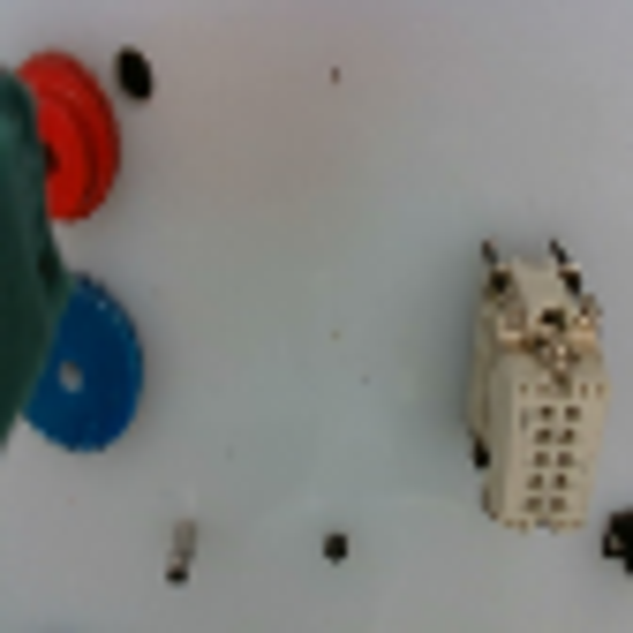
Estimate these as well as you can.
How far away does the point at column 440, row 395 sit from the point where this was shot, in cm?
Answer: Maybe 29.4cm.
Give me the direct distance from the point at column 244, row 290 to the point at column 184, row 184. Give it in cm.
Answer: roughly 6.1cm
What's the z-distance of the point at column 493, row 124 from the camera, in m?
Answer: Estimated at 0.250m.
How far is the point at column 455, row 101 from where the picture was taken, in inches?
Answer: Maybe 9.8in.
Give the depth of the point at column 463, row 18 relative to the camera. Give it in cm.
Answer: It's about 23.6cm away.
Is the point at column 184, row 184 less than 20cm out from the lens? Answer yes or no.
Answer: No
